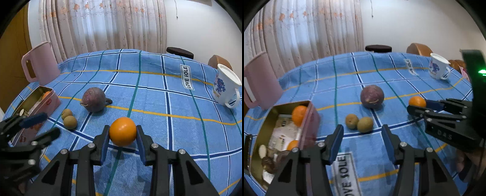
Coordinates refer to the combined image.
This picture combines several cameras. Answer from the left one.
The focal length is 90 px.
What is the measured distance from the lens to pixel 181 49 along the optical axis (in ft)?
4.897

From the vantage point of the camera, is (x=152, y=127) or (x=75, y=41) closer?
(x=152, y=127)

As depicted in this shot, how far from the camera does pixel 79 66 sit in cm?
36.5

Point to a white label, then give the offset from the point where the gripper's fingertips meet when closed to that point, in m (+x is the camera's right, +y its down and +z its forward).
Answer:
(187, 79), offset (0.204, -0.113, 0.103)

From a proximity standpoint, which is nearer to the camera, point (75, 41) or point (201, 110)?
point (201, 110)

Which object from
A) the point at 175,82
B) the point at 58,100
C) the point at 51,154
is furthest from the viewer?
the point at 175,82

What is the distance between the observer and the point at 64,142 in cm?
13.6

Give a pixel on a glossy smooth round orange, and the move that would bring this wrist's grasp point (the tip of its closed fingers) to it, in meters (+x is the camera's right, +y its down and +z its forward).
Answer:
(123, 131), offset (0.000, -0.005, -0.027)

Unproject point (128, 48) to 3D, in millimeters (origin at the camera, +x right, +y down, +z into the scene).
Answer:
(99, -869, 1271)

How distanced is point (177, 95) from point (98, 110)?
7.27 inches

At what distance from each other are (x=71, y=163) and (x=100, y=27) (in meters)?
1.326

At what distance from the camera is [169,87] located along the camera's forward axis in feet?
0.724

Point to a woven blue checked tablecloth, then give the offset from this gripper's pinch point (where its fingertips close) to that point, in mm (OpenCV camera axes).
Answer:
(151,96), offset (65, -52, 72)

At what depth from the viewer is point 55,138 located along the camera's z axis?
3.97 inches

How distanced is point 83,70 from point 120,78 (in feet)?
0.624

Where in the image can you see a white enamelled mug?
[225,89]

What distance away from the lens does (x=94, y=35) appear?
0.903m

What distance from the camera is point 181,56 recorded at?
9.93 inches

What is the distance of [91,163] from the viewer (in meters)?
0.061

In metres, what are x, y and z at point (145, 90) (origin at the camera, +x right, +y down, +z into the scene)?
(0.057, -0.033, 0.220)

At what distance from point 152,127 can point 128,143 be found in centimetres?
6.0
